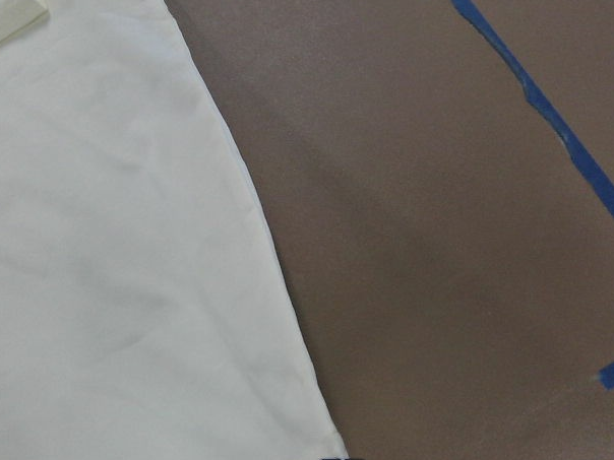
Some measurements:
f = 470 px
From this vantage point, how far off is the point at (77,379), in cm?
~26.1 cm
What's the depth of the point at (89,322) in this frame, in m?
~0.266 m
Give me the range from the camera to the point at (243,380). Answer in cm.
~25.3 cm
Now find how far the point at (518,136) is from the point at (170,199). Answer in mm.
~202 mm
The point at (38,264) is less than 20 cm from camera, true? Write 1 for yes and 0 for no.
0
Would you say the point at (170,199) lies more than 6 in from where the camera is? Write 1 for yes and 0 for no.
1
